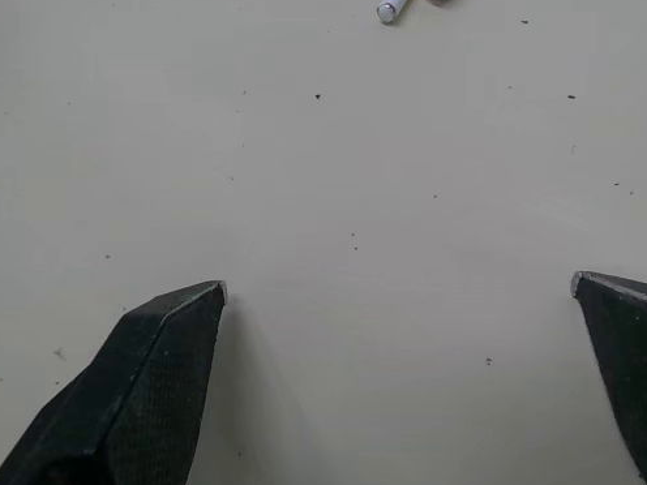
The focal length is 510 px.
Question: In this picture, how far from the camera is pixel (251, 403), in millimetres? A rough figure will do.
Answer: 99

Question: Between pixel (251, 403) and pixel (526, 320), what's the distance, in millimetres? A rough figure will do.
Answer: 57

Question: Compute the depth of pixel (424, 429) in camera coordinates. Answer in millimetres. A rough figure will do.
Answer: 92

Question: What's the camera depth reading for pixel (526, 320), in millimetres? A rough figure will do.
Answer: 99

Question: What's the depth of pixel (451, 31) in this frame, in millimetres? A rough figure will do.
Answer: 142

Question: Compute the depth of pixel (106, 257) in camera coordinates. Answer in millimetres. A rough figure will do.
Answer: 119

Question: What depth would a depth sensor at the camera report for pixel (282, 346), in millimetres? A rough figure will do.
Answer: 103

Question: Camera-to-pixel (421, 179) range, in millimetres? A rough figure will do.
Answer: 118

